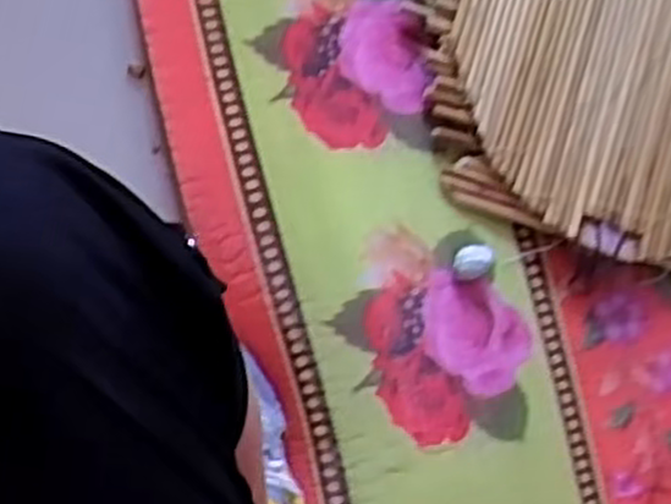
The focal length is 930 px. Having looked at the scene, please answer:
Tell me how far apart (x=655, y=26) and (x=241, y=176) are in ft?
1.172

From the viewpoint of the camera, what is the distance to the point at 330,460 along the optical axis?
0.658m

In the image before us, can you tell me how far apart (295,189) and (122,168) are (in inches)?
5.28

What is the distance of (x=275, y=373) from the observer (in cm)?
68.0

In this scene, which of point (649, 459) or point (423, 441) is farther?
point (649, 459)

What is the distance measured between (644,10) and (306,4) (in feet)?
0.884

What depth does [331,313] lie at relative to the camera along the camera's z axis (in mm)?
679

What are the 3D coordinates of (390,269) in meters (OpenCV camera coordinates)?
(0.038, 0.014, 0.704)

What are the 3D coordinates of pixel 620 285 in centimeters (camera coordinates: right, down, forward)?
(21.6, 2.9, 78.2)

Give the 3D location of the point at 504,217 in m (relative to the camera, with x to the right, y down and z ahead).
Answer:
(0.125, -0.024, 0.763)

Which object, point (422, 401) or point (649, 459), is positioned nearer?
point (422, 401)

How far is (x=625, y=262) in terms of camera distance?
0.774 meters

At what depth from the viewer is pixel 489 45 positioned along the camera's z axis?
78.1cm

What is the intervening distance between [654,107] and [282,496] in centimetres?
43.5

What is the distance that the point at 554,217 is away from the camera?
2.511ft

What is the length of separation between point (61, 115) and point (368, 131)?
0.236 meters

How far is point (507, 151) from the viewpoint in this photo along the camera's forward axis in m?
0.764

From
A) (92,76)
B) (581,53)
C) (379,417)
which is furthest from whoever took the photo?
(581,53)

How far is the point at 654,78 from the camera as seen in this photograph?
81.4 cm

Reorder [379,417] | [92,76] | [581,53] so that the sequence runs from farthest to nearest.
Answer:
[581,53] → [92,76] → [379,417]

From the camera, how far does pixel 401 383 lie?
26.35 inches
